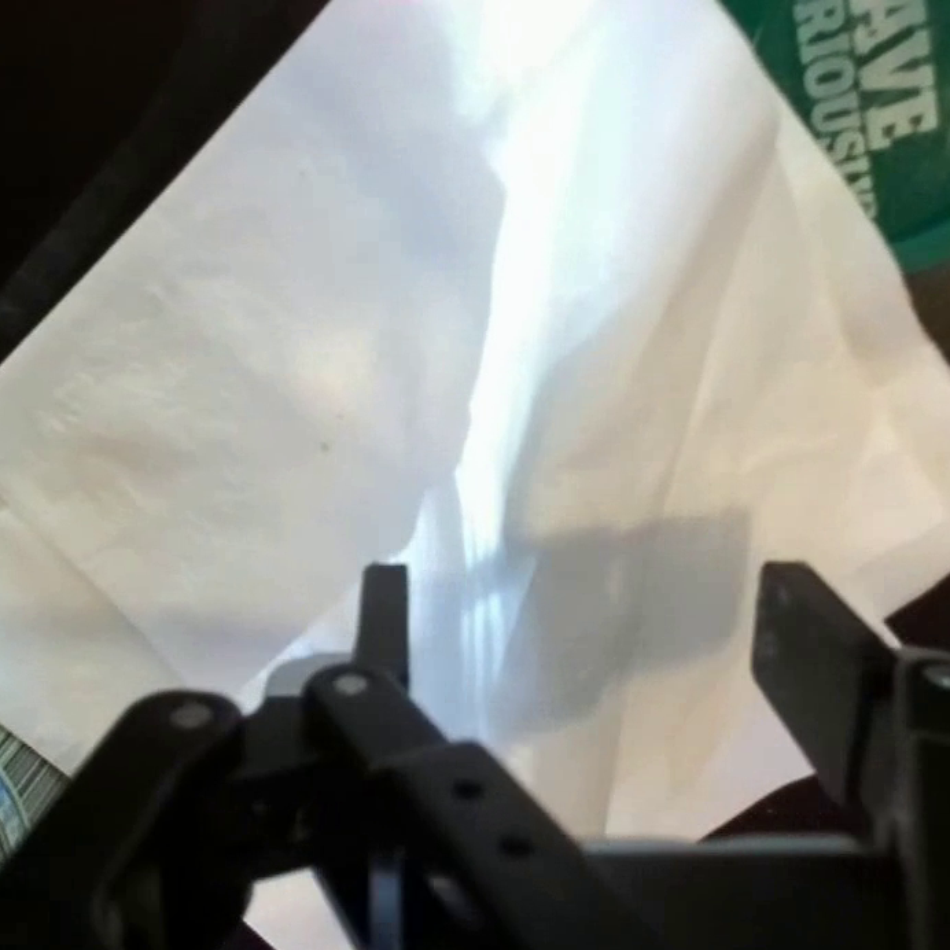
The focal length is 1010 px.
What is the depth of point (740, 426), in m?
0.204
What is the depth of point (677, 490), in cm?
20.9
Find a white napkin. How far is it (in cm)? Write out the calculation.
Position in the image: (489, 338)
Edges: (164, 194), (799, 773)
Size in pixels = √((799 − 164)² + (773 − 194)²) = 859 px
Actual size ≈ 18.5 cm
Distance = focal length × actual size ÷ size in pixels = 1010 × 18.5 ÷ 859 = 21.8 cm
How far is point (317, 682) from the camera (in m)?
0.123
